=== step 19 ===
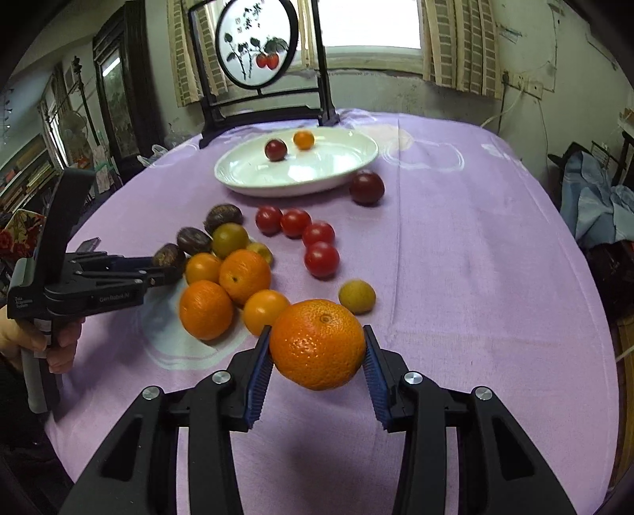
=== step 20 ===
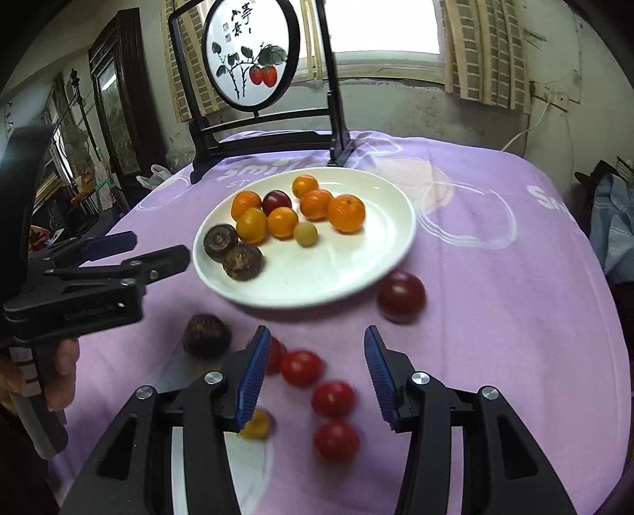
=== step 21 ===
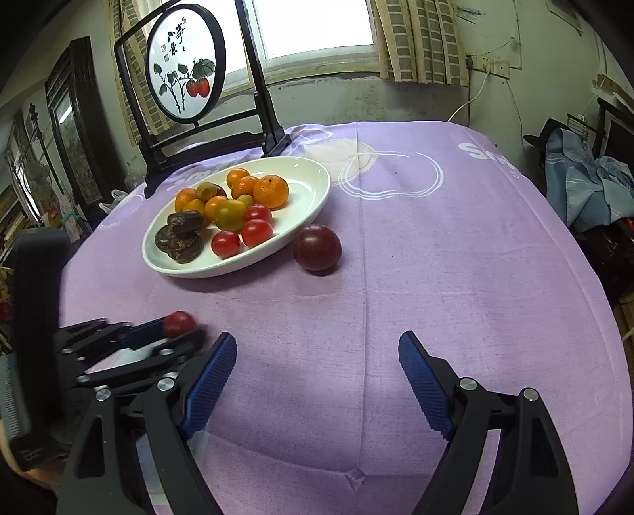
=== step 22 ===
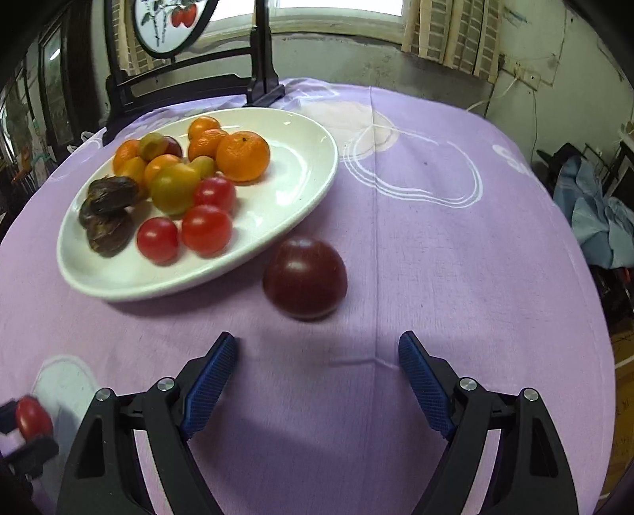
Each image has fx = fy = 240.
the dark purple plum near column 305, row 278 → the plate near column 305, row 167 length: 12 cm
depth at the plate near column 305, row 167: 19 cm
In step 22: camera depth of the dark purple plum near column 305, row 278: 11 cm
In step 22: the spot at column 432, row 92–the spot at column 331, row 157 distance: 90 cm
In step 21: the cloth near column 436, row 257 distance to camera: 20 cm
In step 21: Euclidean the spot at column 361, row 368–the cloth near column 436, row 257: 12 cm
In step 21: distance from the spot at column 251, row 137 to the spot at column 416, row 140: 33 cm
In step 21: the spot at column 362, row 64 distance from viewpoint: 71 cm
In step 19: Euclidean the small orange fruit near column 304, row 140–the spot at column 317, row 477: 46 cm
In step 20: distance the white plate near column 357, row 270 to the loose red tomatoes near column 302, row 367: 11 cm
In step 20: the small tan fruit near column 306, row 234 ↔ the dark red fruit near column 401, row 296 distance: 13 cm
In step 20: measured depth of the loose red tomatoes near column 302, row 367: 16 cm
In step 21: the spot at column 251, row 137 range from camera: 44 cm
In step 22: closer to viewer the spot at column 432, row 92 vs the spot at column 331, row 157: The spot at column 331, row 157
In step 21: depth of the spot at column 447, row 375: 8 cm
